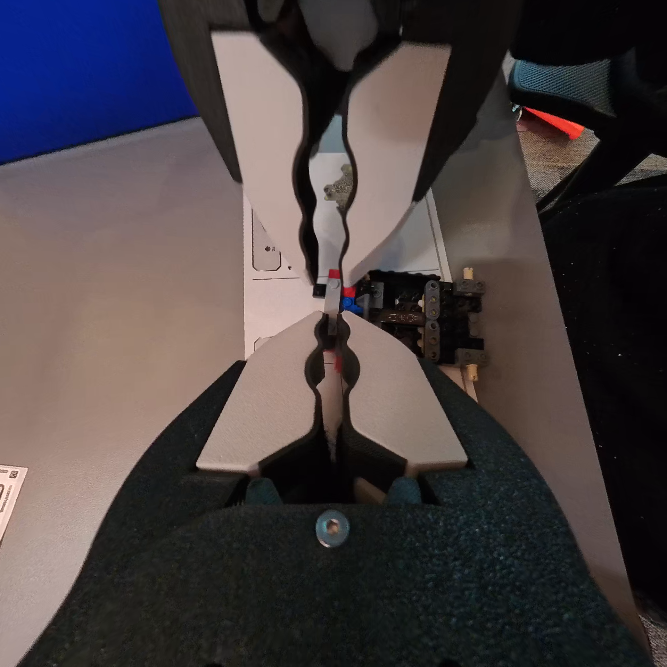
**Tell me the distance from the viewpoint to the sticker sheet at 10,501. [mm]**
133 mm or so.

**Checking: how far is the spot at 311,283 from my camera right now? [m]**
It's roughly 0.144 m from the lens.

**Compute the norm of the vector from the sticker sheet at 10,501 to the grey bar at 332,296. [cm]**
Looks like 18.3 cm.

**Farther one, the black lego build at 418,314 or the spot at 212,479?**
The black lego build at 418,314, by depth.

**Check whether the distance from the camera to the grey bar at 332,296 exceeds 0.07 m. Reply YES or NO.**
YES

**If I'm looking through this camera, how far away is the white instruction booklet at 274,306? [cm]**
About 16.6 cm from the camera.

